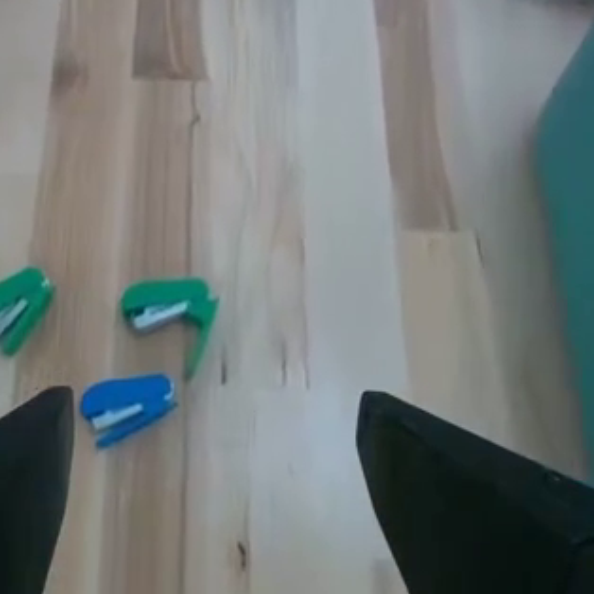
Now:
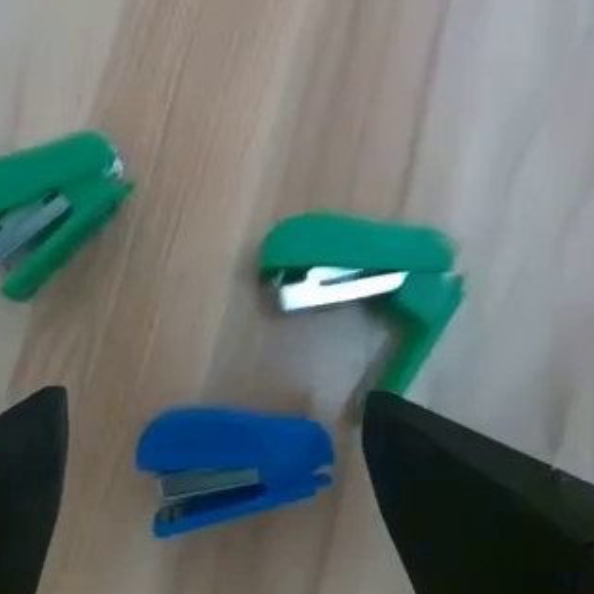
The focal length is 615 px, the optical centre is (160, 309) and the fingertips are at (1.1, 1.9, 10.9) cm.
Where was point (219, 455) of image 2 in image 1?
[120, 400]
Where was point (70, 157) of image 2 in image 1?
[24, 280]
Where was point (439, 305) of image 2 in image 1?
[208, 311]
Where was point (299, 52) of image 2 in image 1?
[125, 207]
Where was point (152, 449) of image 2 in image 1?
[87, 405]
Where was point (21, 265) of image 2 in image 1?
[8, 337]
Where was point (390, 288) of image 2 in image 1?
[184, 308]
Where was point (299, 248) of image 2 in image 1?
[138, 299]
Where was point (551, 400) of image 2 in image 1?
[278, 346]
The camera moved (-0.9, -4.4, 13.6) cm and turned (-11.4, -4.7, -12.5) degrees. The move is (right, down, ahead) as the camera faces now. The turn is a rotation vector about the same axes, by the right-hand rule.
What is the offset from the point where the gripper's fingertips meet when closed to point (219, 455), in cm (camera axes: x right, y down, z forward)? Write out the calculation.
Match in image 1: (120, 400)
Lens distortion: small
With the camera's turn undone = (120, 400) rotated by (11.4, 4.7, 12.5) degrees = (165, 273)
Shift in y = 273 - 455 = -182 px
Pixels from centre = 273 - 309 = -36 px
Depth = (focal length * move down - pixels from centre * move ahead) / shift = (615 * (-4.4) - (-36) * 13.6) / (-182) = (-2706 - (-489.6)) / (-182) = -2216.4 / (-182) = 12.2 cm
Right of the camera = (x - centre x) * depth / focal length = (219 - 160) * 12.2 / 615 = 1.2 cm
Down from the camera = (y - centre y) * depth / focal length = (455 - 309) * 12.2 / 615 = 2.9 cm
From the fingertips = (right, down, depth) - fingertips = (1.2, 2.9, 12.2) - (1.1, 1.9, 10.9) = (0.1, 1.0, 1.3) cm
Between the fingers? maybe
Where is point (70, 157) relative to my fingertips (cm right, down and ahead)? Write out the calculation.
Match in image 1: (24, 280)
Lens distortion: small, but there's too little parallax to triangulate reliably
Depth by eye ~ 13.1 cm
Right of the camera = (x - centre x) * depth / focal length = (70 - 160) * 13.1 / 615 = -1.9 cm
Down from the camera = (y - centre y) * depth / focal length = (157 - 309) * 13.1 / 615 = -3.2 cm
From the fingertips = (right, down, depth) - fingertips = (-1.9, -3.2, 13.1) - (1.1, 1.9, 10.9) = (-3.0, -5.1, 2.2) cm
Between the fingers? no
